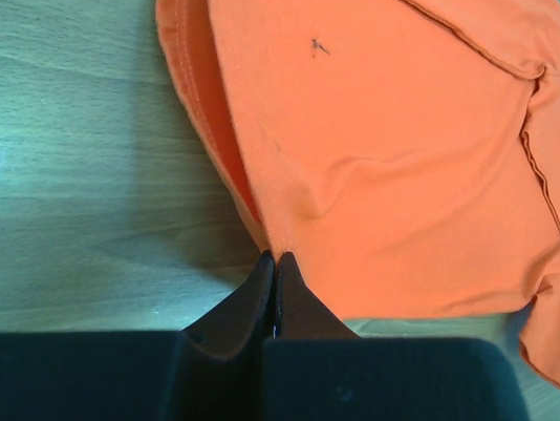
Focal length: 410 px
> How far away does the point at [326, 17] sit from the point where this was shot?
9.9 inches.
> Less than 22 inches between the lens and the point at [377, 106]? (yes/no)
Yes.
> am i right that the point at [384, 214] is further from camera than the point at [5, 41]
(yes/no)
Yes.
> Which one is farther, camera-wise: the point at [123, 302] or the point at [524, 103]?
The point at [524, 103].
> Does the point at [119, 100] sit beyond the 4 inches mark from the camera? (yes/no)
Yes.
> Estimate, in the real 3D scene, the distance from the point at [5, 41] to the point at [524, 103].
15.4 inches.
